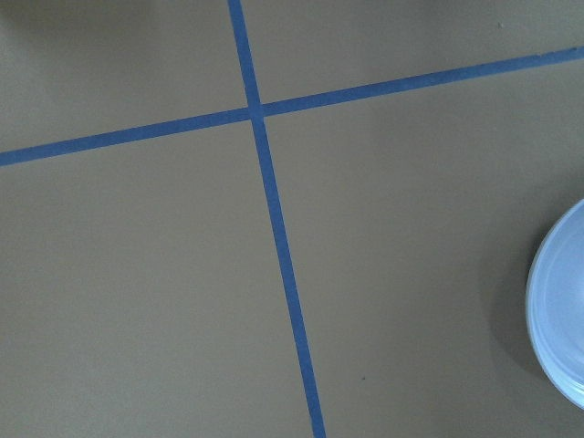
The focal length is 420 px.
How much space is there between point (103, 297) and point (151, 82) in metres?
0.174

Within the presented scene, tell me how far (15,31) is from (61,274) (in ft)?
0.620

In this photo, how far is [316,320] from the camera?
13.83 inches

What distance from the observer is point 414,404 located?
0.359 m

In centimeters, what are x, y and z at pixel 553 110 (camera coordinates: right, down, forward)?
(21.5, -9.1, 34.9)

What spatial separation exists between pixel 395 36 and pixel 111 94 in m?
0.227

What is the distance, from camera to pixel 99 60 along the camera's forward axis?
0.326 m

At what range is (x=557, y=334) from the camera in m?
0.352

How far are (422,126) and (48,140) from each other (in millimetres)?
294

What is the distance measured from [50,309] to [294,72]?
0.270 m

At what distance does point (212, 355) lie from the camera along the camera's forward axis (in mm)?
346

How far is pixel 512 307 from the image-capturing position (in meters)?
0.362

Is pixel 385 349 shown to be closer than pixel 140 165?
No

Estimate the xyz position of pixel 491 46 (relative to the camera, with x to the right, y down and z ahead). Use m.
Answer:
(0.161, -0.141, 0.342)

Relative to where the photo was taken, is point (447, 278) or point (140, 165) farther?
point (447, 278)

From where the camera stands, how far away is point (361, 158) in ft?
1.125

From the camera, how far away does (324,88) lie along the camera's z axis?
33.7 cm

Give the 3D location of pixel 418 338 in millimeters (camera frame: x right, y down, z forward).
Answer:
(106, 98, 358)

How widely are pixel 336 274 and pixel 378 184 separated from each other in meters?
0.081

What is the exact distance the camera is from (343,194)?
34.4 cm
